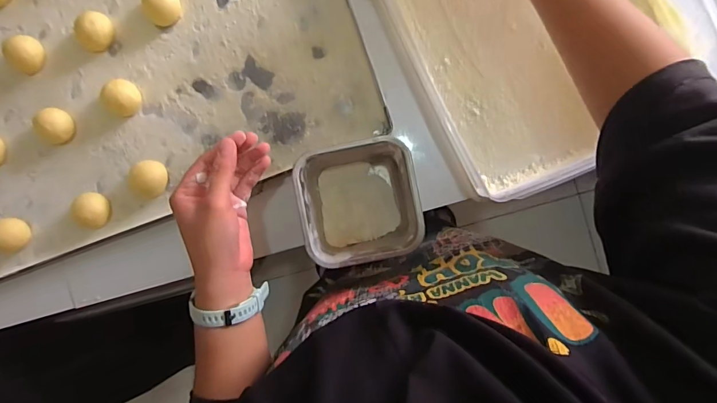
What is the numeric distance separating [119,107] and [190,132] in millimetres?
84

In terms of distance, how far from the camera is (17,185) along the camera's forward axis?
20.09 inches

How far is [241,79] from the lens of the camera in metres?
0.503

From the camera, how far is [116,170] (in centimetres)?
50.7

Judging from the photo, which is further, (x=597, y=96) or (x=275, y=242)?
(x=275, y=242)

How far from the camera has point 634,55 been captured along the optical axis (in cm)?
31.5

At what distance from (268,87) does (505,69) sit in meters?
0.278

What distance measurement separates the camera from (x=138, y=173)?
480 mm

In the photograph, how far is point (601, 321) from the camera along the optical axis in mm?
266

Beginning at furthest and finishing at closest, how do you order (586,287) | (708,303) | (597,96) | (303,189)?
(303,189), (597,96), (586,287), (708,303)

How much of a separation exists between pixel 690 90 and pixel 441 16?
0.270 meters

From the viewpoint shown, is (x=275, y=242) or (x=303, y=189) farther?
(x=275, y=242)

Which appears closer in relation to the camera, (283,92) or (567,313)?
(567,313)

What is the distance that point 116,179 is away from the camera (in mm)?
507

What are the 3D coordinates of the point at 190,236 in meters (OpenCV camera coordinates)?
(-0.141, 0.029, 0.350)

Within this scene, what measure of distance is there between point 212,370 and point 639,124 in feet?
1.309

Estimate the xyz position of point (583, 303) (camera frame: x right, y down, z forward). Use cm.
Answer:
(15.4, 7.0, 28.5)

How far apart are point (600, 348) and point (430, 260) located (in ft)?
0.606

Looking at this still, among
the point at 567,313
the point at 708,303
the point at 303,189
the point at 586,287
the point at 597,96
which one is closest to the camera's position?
the point at 708,303

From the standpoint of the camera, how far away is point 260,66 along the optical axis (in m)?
0.501

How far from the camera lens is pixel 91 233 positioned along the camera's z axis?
51.0 cm

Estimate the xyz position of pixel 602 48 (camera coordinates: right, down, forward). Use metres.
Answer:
(0.195, -0.122, 0.333)

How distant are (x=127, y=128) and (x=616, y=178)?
1.719 ft
